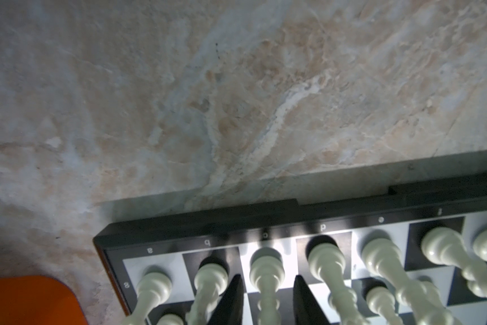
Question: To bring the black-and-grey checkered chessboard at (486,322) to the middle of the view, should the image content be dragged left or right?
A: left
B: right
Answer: A

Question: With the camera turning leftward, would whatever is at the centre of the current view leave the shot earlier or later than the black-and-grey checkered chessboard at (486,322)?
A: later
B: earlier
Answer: A

